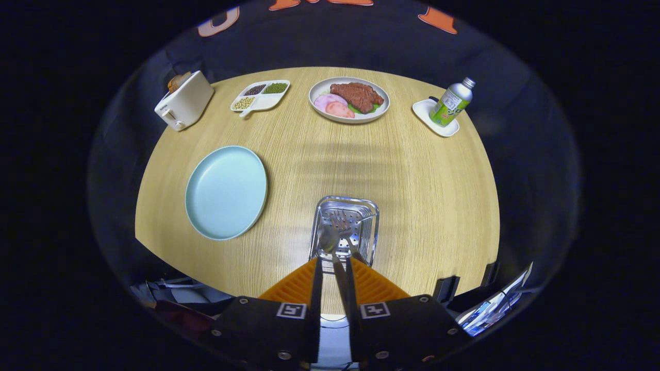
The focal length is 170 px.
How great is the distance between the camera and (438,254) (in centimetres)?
25.4

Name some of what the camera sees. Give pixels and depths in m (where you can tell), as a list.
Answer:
- spoon (329, 240)
- wire cutlery holder (344, 226)
- white toaster (184, 100)
- round wooden table (423, 196): 0.289 m
- bottle (452, 102): 0.243 m
- light blue plate (227, 191): 0.281 m

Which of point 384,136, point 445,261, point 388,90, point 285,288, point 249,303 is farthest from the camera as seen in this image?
point 388,90

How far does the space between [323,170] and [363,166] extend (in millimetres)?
76

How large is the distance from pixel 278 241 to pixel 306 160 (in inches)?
6.91

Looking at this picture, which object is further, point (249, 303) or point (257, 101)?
point (257, 101)

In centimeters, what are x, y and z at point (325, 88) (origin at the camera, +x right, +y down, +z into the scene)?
(-2.3, -30.9, 36.2)

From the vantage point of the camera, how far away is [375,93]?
334 mm

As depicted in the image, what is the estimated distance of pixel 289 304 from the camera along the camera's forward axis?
67mm

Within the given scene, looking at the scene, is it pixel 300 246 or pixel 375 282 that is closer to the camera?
pixel 375 282

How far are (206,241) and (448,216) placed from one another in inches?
19.06

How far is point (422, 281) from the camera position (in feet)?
0.778

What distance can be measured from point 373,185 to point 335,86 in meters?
0.302

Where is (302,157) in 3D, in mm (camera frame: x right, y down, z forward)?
(-60, -75, 311)

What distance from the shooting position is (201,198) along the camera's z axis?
272 millimetres

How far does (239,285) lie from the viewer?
22.7cm

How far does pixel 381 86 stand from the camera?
1.277ft

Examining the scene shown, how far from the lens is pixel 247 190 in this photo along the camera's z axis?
11.09 inches
